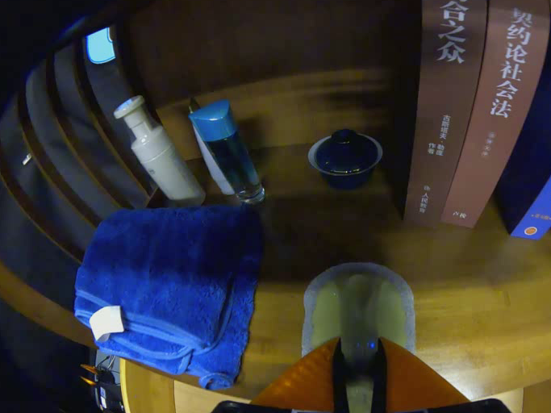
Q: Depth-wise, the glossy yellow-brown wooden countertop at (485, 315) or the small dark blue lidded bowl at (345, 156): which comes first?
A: the glossy yellow-brown wooden countertop
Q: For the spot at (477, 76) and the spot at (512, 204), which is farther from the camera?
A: the spot at (512, 204)
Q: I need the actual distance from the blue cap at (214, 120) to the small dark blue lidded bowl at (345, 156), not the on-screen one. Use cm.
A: ~12.9 cm
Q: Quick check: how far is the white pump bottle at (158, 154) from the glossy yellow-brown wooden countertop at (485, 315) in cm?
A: ~36.1 cm
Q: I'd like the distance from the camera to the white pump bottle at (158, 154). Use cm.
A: ~26.8 cm
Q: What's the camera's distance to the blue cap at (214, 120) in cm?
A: ~21.6 cm
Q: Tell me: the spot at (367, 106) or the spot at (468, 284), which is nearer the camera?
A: the spot at (468, 284)
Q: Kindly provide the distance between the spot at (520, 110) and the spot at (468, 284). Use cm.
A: ~16.8 cm
